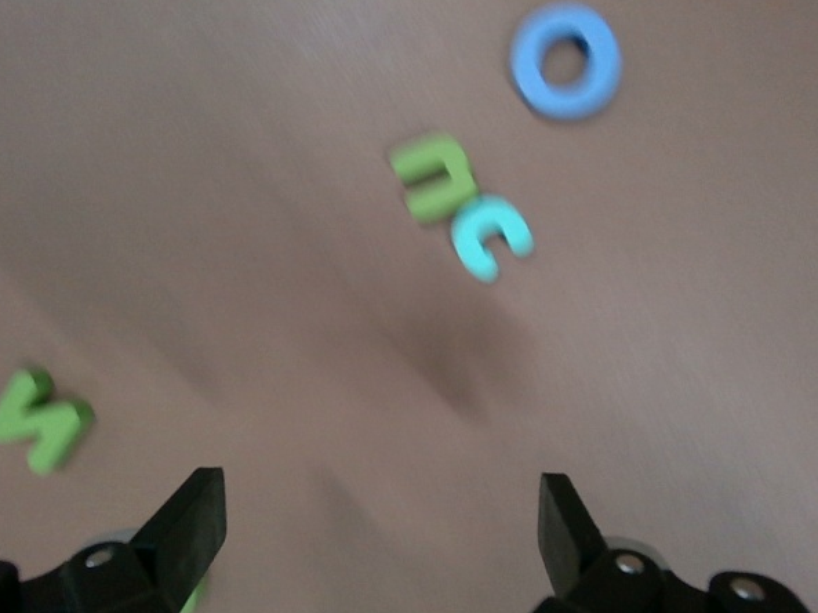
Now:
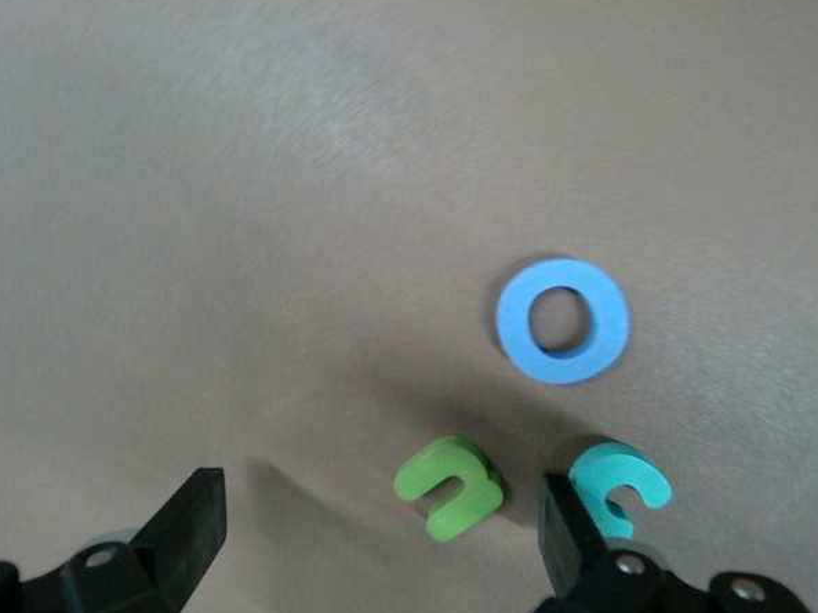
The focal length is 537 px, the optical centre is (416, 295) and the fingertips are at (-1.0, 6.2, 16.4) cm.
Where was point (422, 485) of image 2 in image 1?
[415, 165]
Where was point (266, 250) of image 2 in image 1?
out of view
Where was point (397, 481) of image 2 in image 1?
[396, 157]
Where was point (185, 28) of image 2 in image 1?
out of view
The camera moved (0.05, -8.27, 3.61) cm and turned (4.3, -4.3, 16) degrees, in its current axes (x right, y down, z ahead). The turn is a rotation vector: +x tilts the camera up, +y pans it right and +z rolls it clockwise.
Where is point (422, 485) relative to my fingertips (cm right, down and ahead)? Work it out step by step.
In image 1: (415, 165)
Lens distortion: small
Corrected for the turn = (415, 165) rotated by (-4.3, 4.3, -16) degrees = (425, 206)
Parallax in y = 206 - 485 = -279 px
Pixels from centre = 206 - 295 = -89 px
Depth = (focal length × move down - pixels from centre × move ahead) / parallax = (537 × (-8.27) - (-89) × 3.61) / (-279) = (-4440.99 - (-321.29)) / (-279) = -4119.7 / (-279) = 14.8 cm
Right of the camera = (x - centre x) × depth / focal length = (422 - 416) × 14.8 / 537 = 0.2 cm
Down from the camera = (y - centre y) × depth / focal length = (485 - 295) × 14.8 / 537 = 5.2 cm
From the fingertips = (right, down, depth) - fingertips = (0.2, 5.2, 14.8) - (-1.0, 6.2, 16.4) = (1.2, -1.0, -1.6) cm
Would the fingertips close on that exact spot? maybe
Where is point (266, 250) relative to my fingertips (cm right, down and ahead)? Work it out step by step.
In image 1: out of view, so can't triangulate
Depth by eye ≈ 15.3 cm
Right of the camera = (x - centre x) × depth / focal length = (266 - 416) × 15.3 / 537 = -4.3 cm
Down from the camera = (y - centre y) × depth / focal length = (250 - 295) × 15.3 / 537 = -1.3 cm
From the fingertips = (right, down, depth) - fingertips = (-4.3, -1.3, 15.3) - (-1.0, 6.2, 16.4) = (-3.3, -7.5, -1.1) cm
Would the fingertips close on that exact spot? no
